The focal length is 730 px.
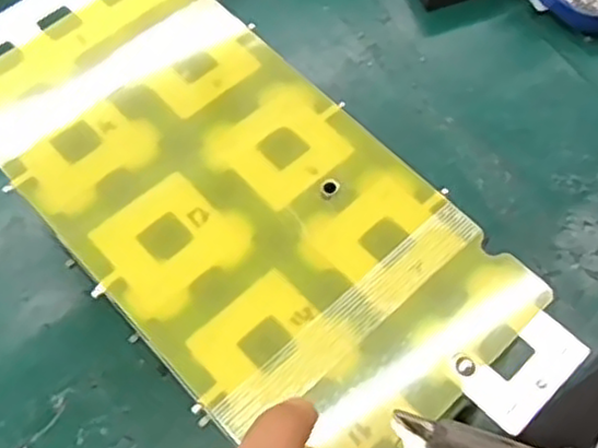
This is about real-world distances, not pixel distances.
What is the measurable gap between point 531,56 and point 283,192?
11.40 inches

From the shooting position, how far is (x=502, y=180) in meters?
0.486

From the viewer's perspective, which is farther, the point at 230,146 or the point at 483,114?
the point at 483,114

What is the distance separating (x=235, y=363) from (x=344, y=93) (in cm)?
26.3

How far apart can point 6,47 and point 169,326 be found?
178 millimetres

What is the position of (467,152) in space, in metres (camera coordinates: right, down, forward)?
(0.114, -0.049, 0.491)

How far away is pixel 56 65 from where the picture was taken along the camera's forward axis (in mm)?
382

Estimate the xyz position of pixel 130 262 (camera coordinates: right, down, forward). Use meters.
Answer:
(-0.073, 0.017, 0.328)

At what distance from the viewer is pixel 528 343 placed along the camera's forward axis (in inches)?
11.83

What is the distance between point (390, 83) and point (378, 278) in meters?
0.243

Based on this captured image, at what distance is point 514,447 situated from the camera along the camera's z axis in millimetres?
261

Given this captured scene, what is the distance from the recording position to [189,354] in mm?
307

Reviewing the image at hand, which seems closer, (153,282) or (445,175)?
(153,282)

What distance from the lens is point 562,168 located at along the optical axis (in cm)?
49.3

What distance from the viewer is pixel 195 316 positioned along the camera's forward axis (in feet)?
1.033

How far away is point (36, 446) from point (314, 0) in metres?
0.368

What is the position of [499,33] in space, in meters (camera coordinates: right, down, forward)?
(0.153, -0.146, 0.548)

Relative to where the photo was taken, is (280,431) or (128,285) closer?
(280,431)

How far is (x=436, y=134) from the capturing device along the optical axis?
0.501 meters

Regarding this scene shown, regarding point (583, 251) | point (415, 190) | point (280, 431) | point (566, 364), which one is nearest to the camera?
point (280, 431)

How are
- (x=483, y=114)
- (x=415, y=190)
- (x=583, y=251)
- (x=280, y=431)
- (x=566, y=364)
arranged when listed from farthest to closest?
(x=483, y=114) → (x=583, y=251) → (x=415, y=190) → (x=566, y=364) → (x=280, y=431)

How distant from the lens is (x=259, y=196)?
13.31 inches
